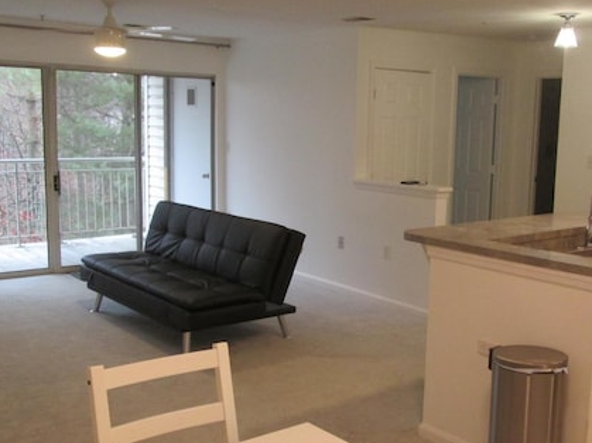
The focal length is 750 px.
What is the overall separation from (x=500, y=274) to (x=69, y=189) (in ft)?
17.2

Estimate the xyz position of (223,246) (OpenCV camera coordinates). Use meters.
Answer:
(-0.52, 0.18, 5.44)

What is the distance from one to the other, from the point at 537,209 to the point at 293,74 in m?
2.88

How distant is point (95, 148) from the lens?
24.8 feet

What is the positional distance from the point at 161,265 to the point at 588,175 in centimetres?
354

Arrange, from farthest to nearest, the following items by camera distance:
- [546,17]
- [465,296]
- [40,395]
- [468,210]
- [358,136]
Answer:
[468,210] > [358,136] > [546,17] > [40,395] > [465,296]

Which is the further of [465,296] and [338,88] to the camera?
[338,88]

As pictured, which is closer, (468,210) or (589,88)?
(589,88)

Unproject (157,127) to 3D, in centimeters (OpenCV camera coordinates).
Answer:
(-147, -101, 818)

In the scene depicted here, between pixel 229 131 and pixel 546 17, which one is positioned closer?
pixel 546 17

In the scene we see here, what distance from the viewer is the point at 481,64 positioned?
708 centimetres

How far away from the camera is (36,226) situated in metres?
7.36

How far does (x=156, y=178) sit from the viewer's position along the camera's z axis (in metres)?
8.20

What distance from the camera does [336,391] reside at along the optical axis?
4.26 m

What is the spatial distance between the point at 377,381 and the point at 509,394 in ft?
5.21

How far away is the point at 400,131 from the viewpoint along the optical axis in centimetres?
672

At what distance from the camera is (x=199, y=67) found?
7957 millimetres

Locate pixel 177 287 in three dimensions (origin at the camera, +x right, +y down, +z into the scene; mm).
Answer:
(-776, 433, 4984)

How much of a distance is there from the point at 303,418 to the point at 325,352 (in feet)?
3.57

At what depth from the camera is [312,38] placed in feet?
22.6

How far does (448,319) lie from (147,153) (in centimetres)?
525

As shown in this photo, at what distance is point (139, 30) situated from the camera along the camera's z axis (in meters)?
7.05

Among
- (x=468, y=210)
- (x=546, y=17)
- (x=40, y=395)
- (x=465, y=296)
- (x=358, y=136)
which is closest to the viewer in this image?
(x=465, y=296)
